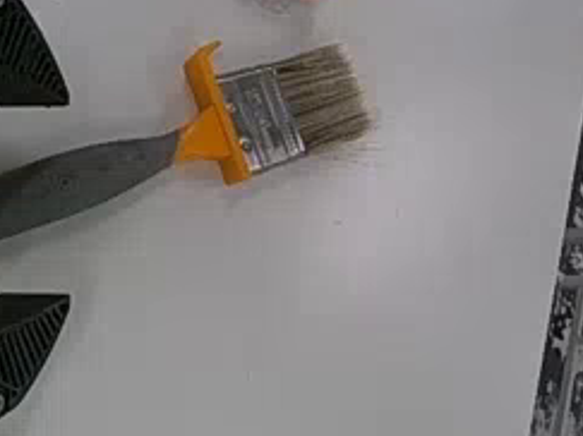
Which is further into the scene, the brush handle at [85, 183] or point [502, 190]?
Point [502, 190]
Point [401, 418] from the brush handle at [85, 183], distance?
21.2 cm
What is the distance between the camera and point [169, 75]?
23.5 cm
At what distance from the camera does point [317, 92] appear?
26.3 cm
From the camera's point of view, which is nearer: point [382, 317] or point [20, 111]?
Point [20, 111]
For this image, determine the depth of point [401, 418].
29.6 cm
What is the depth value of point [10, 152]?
19.3 cm
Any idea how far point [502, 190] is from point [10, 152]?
30.9 cm
